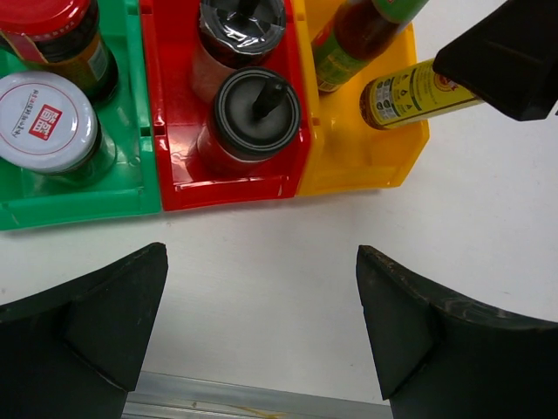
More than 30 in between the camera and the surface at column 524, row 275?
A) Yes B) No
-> B
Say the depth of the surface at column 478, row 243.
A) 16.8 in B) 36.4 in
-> A
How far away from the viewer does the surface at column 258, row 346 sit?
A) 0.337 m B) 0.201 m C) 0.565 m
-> A
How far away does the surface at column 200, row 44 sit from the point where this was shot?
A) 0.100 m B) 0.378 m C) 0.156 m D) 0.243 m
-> D
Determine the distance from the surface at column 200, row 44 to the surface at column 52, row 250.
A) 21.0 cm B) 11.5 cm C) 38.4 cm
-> A
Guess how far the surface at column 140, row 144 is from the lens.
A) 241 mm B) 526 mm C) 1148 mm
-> A
